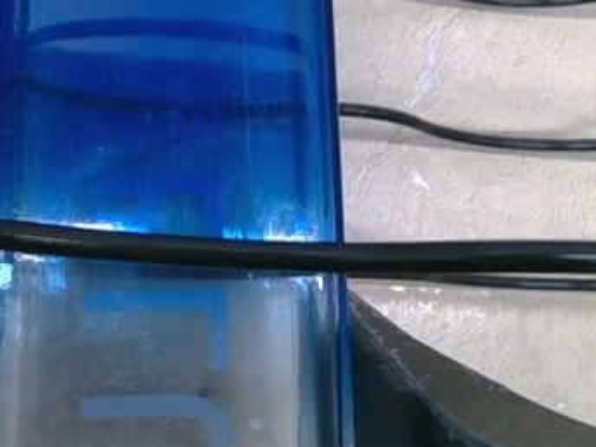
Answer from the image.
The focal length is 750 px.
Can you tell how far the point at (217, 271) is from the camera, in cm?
about 12.6cm
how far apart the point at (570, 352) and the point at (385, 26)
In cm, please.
about 9.8cm
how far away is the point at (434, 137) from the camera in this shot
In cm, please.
about 20.4cm
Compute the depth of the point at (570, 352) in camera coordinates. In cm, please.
about 20.7cm
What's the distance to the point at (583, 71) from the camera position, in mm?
about 216mm
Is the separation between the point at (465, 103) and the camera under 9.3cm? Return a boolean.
false
